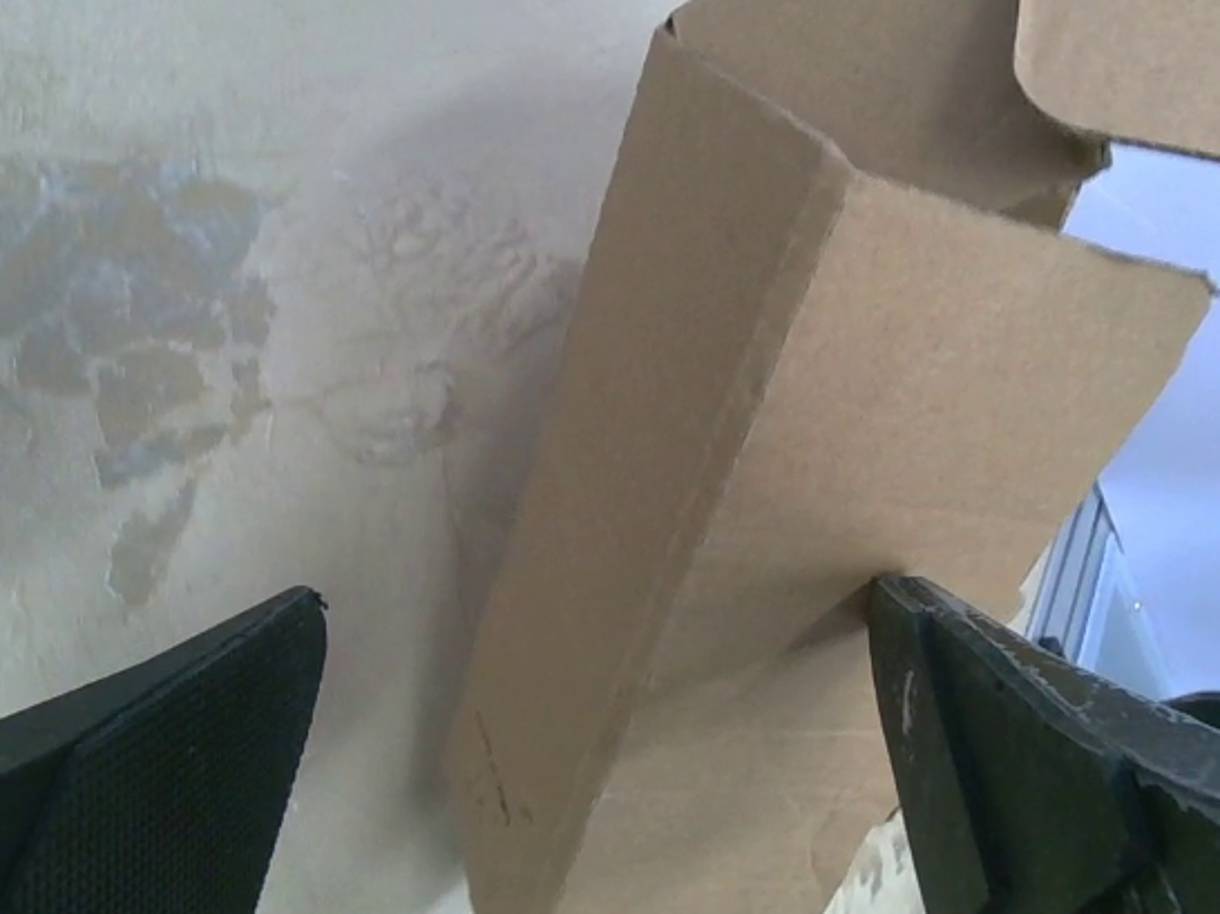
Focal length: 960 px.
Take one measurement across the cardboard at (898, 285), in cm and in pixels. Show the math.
True size ≈ 9.8 cm
Opposite edges: (662, 29), (1087, 489)
Size in pixels = sqrt((1087 - 662)^2 + (489 - 29)^2) = 626 px
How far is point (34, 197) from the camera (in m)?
0.225
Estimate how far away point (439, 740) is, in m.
0.281
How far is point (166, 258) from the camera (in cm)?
24.6
